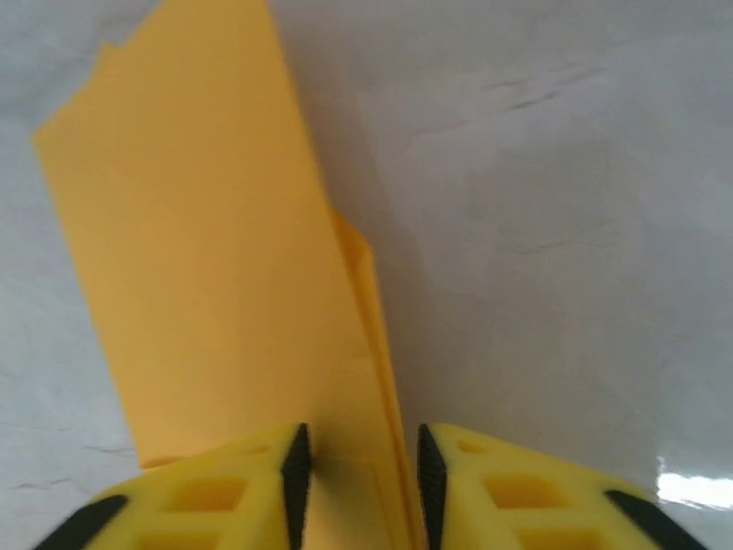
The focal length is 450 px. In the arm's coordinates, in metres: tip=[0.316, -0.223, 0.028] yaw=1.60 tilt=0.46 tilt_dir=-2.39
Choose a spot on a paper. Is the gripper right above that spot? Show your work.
Paper: pixel (219, 241)
Spot straight below the gripper: (367, 442)
Offset right in the image ≈ -0.040 m
Offset up in the image ≈ 0.041 m
Image right, in the arm's axes = (cos(yaw), sin(yaw)) = (cos(1.60), sin(1.60)) = (-0.029, 1.000)
Image up, in the arm's axes = (-sin(yaw), cos(yaw)) = (-1.000, -0.029)
Move = offset right × image right + offset up × image up = -0.040 × (-0.029, 1.000) + 0.041 × (-1.000, -0.029) = (-0.040, -0.041) m
Target = tip + move = (0.316, -0.223) + (-0.040, -0.041) = (0.276, -0.264) m
Distance to move = √((-0.040)² + (-0.041)²) = 0.057 m
Lined up (within 0.02 m)? 0.057 ≥ 0.02, so no
